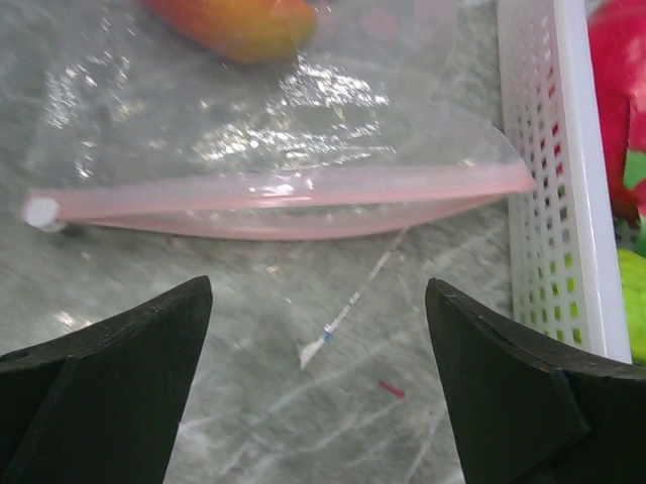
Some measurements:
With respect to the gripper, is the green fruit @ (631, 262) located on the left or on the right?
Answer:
Right, as far as I can tell.
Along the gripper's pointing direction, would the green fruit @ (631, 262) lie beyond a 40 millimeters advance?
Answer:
no
